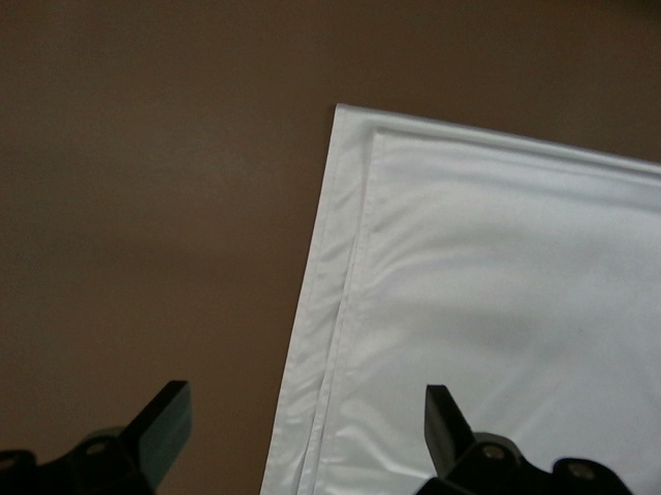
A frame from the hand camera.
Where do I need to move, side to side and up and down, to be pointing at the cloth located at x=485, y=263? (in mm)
right: 162 millimetres, up: 30 millimetres
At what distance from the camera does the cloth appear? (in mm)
399 millimetres
